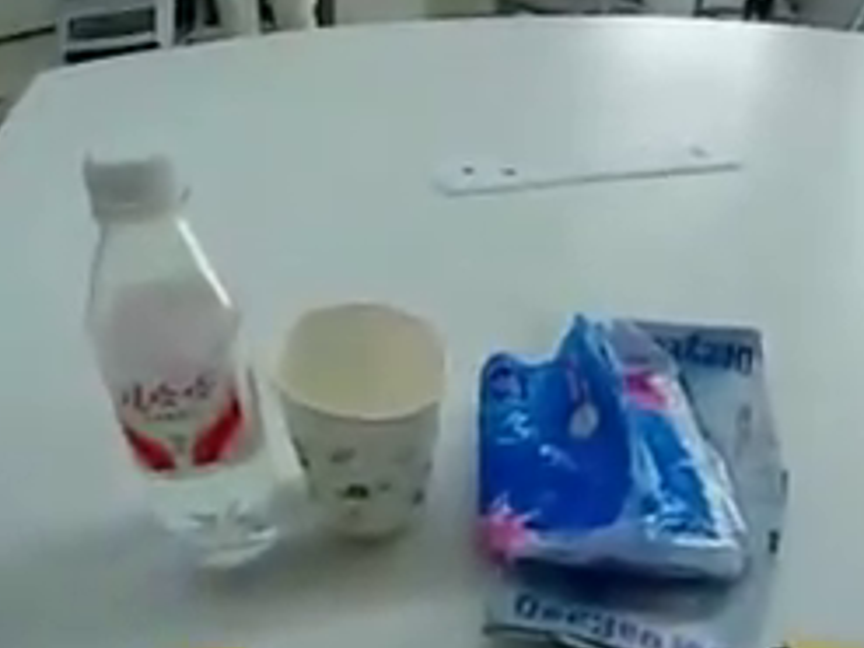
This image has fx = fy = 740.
> I'm about to grab the cup at pixel (362, 366). How wide is it?
A. 0.06 metres
B. 0.03 metres
A
> Could you estimate how far the cup at pixel (362, 366) is from the camera?
A. 0.20 metres
B. 0.29 metres
B
> How long is the cup at pixel (362, 366) physically?
A. 0.03 metres
B. 0.05 metres
C. 0.09 metres
C
